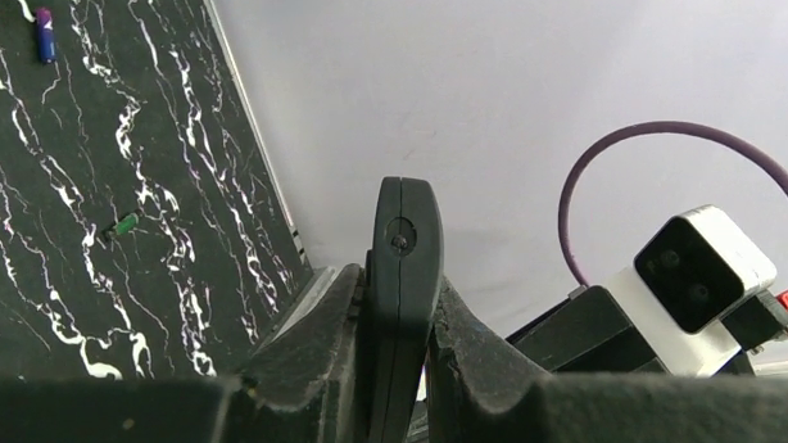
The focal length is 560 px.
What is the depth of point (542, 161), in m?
0.76
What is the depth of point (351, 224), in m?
0.86
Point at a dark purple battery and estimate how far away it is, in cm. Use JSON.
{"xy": [42, 16], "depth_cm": 44.4}
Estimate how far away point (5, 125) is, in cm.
39.7
